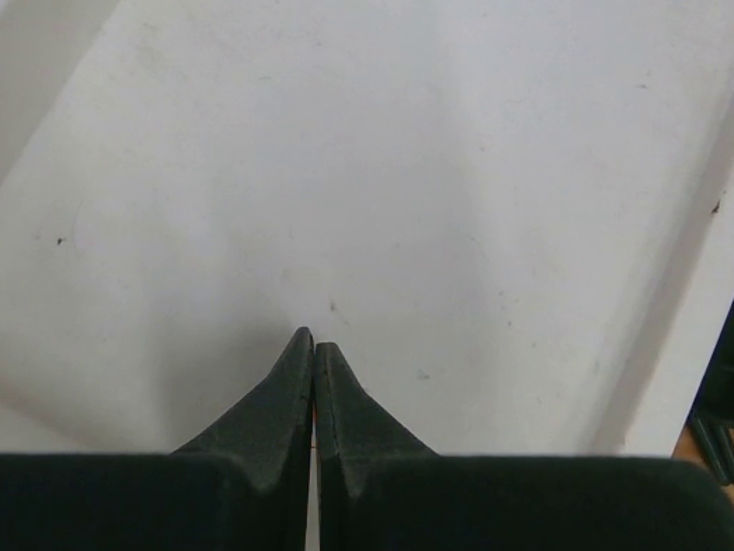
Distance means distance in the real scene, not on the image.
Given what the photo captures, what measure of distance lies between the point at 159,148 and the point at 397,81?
0.220 ft

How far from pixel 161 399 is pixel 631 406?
0.118 metres

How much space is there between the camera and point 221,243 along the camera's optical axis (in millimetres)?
153

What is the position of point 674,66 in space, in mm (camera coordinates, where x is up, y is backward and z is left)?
(61, -183, -89)

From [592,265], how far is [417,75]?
7.1 cm

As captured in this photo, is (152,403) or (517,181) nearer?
(152,403)

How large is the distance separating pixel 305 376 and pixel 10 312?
76mm

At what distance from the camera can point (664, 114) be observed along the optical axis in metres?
0.181

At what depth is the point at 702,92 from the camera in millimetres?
183

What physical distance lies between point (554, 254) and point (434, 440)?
60 mm

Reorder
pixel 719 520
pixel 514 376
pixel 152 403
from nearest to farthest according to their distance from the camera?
1. pixel 719 520
2. pixel 152 403
3. pixel 514 376

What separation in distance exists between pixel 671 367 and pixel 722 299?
24mm

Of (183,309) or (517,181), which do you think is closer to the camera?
(183,309)

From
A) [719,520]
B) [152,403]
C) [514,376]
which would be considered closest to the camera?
[719,520]

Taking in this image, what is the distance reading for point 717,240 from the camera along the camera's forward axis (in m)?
0.168

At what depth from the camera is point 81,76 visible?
0.149 metres

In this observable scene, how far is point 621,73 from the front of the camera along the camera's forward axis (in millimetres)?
180

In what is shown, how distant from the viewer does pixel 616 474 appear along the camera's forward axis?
3.6cm

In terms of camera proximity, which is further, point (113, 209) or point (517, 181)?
point (517, 181)

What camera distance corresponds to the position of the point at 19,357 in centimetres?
13.7

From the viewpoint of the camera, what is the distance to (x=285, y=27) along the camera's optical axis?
0.163 m

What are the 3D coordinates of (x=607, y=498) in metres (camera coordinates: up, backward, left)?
(-0.012, -0.035, -0.013)

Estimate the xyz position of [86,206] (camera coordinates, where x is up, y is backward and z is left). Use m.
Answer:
(0.017, -0.146, 0.070)
